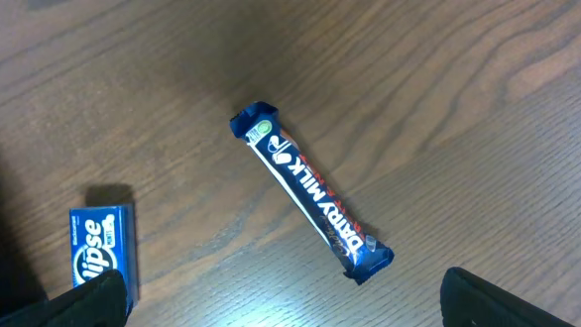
from the fingertips, is the blue Eclipse gum box at (x=101, y=224) under 20 inches away Yes
